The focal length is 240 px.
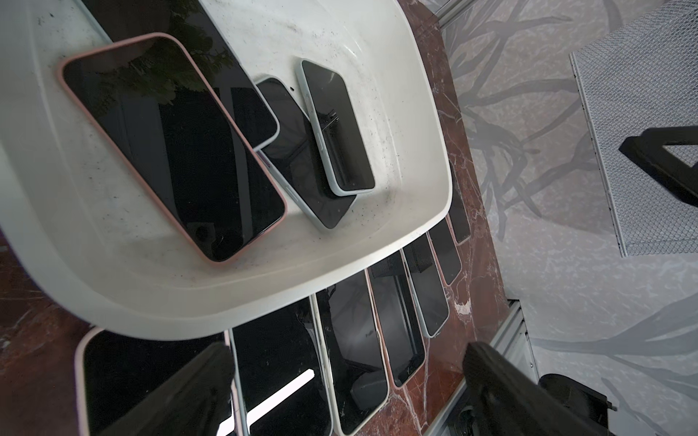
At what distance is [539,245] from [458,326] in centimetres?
33.7

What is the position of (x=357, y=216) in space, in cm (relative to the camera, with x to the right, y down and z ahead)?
(1.2, 0.0, 29.9)

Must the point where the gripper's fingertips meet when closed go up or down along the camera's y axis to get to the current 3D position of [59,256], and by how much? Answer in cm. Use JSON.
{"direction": "up", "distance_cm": 3.7}

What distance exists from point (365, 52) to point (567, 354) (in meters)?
0.749

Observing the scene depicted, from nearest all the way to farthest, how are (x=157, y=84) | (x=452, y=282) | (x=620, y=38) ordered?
1. (x=157, y=84)
2. (x=452, y=282)
3. (x=620, y=38)

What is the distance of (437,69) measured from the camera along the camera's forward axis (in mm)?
558

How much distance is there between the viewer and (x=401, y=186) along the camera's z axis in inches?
13.78

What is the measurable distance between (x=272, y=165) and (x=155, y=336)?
154 millimetres

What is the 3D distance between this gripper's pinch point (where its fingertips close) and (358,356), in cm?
17.8

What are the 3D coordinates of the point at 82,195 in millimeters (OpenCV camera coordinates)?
(-156, -12, 143)

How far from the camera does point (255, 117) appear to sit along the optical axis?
8.19 inches

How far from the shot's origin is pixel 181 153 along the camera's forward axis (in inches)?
6.74

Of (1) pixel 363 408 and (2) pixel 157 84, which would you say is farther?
(1) pixel 363 408

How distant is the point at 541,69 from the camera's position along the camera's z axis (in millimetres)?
545

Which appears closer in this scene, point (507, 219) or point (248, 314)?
point (248, 314)

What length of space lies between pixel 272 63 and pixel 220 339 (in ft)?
0.815

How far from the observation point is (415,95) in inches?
12.91

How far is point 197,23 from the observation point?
0.191m

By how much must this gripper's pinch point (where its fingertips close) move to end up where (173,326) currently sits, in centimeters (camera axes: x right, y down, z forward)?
(-7.5, -0.6, 1.0)

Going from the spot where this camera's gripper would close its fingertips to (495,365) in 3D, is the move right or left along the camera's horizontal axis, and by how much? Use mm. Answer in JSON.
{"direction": "right", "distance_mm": 47}

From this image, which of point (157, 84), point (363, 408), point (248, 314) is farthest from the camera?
point (363, 408)

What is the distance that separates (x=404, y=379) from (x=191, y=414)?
27.4cm

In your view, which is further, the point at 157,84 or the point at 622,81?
the point at 622,81

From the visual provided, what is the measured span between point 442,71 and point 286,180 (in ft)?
1.749

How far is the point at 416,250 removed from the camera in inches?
13.99

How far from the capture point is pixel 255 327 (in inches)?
7.54

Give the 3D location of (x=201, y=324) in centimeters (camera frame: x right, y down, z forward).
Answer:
(-6.7, 4.6, 11.2)
